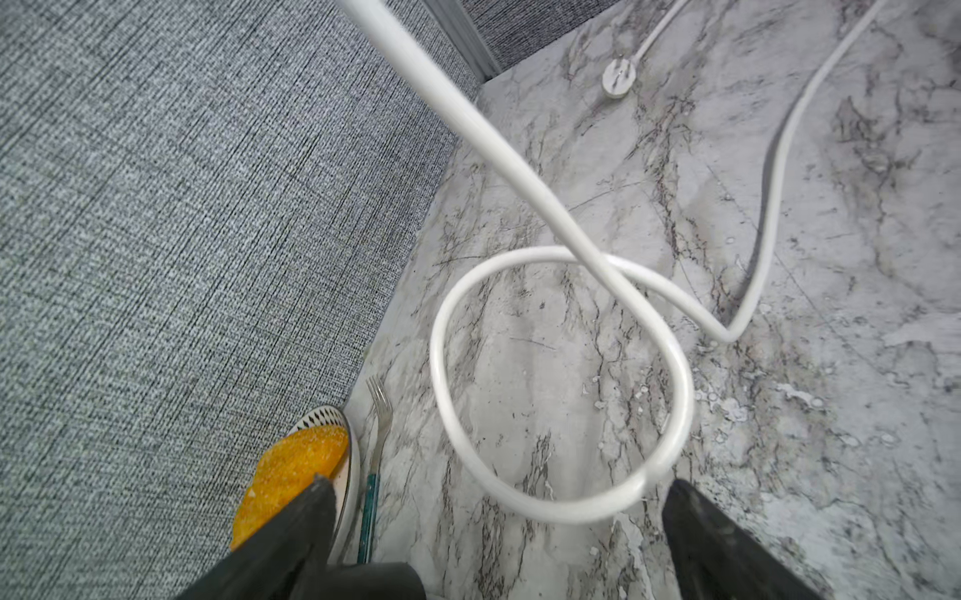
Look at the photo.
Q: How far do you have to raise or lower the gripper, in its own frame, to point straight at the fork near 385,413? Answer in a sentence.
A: It's 0.193 metres down.
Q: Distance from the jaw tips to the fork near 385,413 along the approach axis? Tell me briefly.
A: Estimated 0.233 metres.
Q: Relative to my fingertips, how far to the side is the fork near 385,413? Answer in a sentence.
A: I'd say 0.123 metres left.
